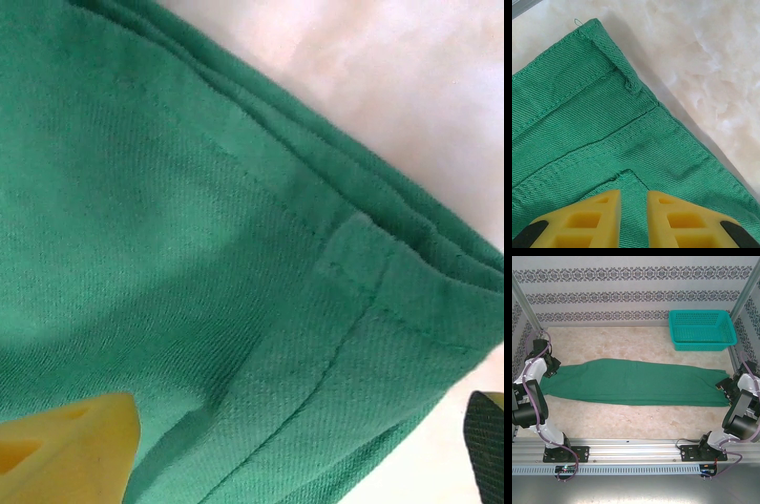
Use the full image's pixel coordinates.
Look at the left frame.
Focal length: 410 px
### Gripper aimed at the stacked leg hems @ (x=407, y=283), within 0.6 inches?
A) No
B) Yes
A

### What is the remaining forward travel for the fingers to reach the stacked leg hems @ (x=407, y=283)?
0.017 metres.

